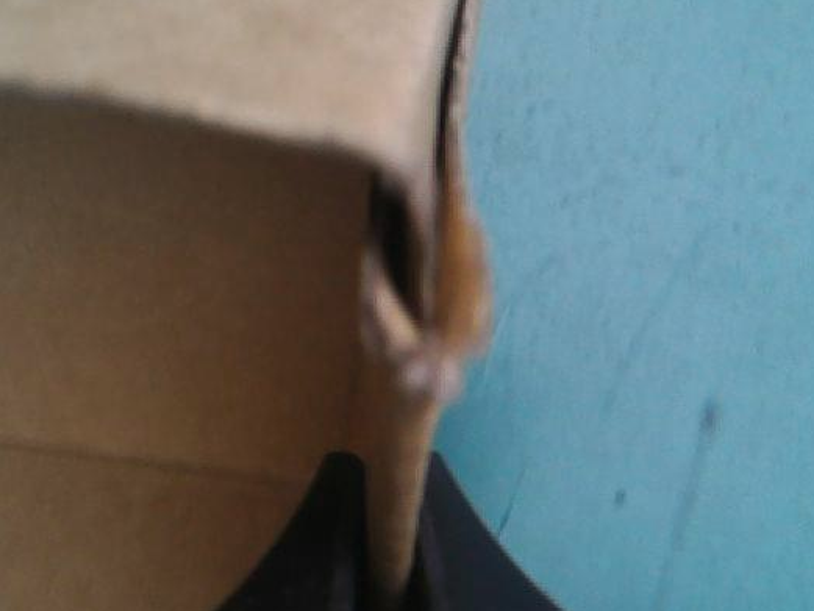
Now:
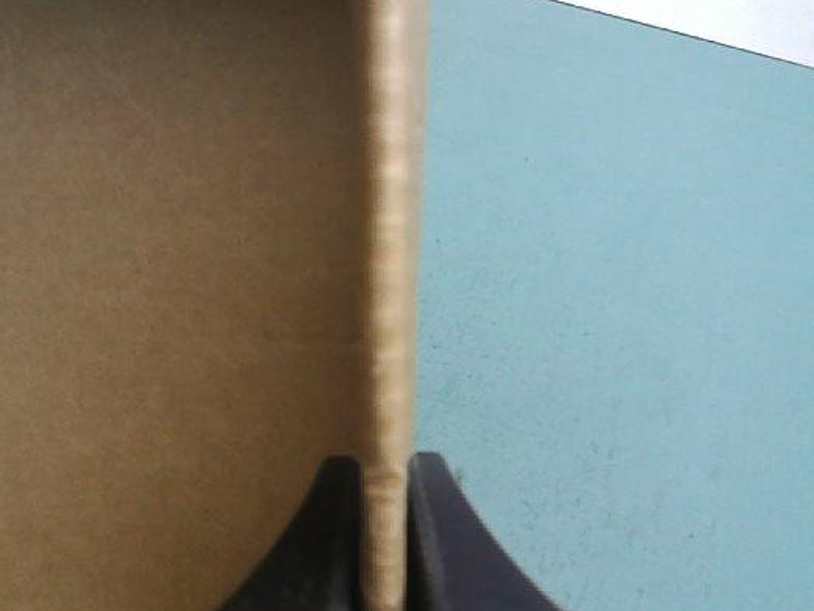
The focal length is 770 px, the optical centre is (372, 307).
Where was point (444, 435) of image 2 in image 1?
[705, 302]
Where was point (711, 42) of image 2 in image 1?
out of view
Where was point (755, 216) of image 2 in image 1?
out of view
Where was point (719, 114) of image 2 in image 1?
out of view
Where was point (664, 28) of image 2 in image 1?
out of view
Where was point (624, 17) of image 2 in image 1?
out of view
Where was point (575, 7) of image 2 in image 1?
out of view
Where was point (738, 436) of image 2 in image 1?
out of view
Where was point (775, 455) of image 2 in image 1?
out of view
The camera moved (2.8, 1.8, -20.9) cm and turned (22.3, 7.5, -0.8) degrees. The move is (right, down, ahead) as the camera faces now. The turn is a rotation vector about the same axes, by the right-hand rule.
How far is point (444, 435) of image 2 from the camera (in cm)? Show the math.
Match in image 1: (705, 302)
Lens distortion: small
Corrected for the turn = (705, 302) rotated by (-22.3, -7.5, 0.8) degrees = (608, 614)
Shift in y = 614 - 435 = 179 px
Pixels from centre = 614 - 307 = 307 px
Depth = (focal length · move down - pixels from centre · move ahead) / shift = (770 · 1.8 - 307 · (-20.9)) / 179 = (1386 - (-6416.3)) / 179 = 7802.3 / 179 = 43.6 cm
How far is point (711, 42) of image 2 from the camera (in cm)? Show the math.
Match in image 1: out of view, so can't triangulate
Estimated depth ≈ 55.9 cm
